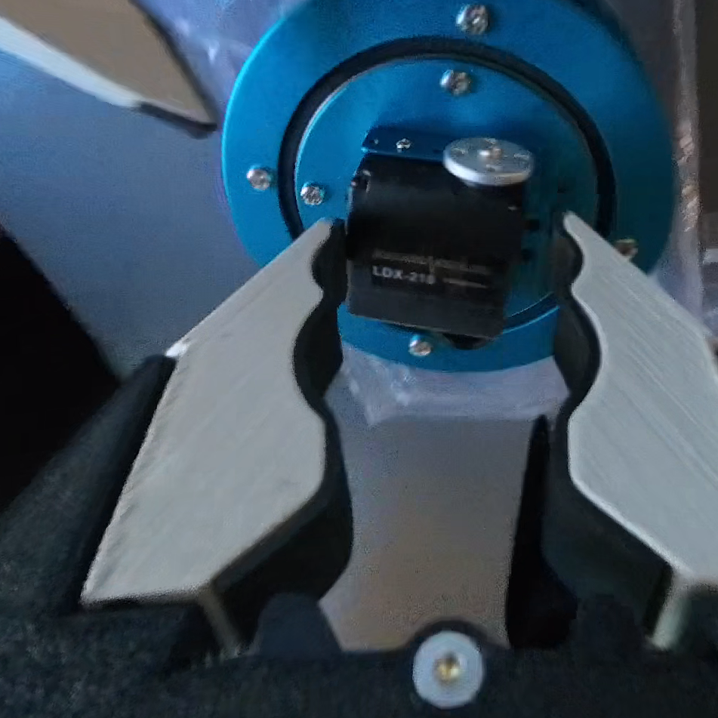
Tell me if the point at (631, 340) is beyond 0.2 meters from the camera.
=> no
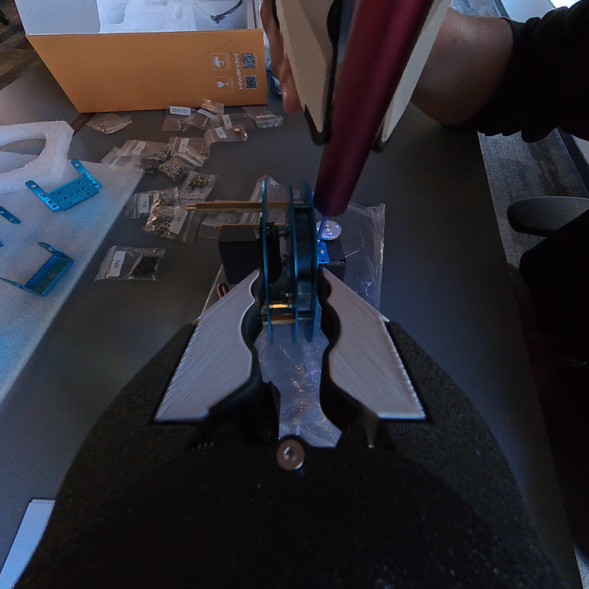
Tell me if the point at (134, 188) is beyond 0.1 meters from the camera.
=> yes
